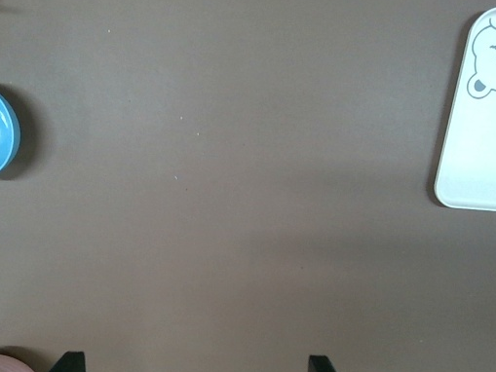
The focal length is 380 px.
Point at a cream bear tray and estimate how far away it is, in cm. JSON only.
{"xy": [483, 174], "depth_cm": 54.9}
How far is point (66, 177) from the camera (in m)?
0.558
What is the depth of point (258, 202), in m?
0.564
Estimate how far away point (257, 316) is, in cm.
61.1
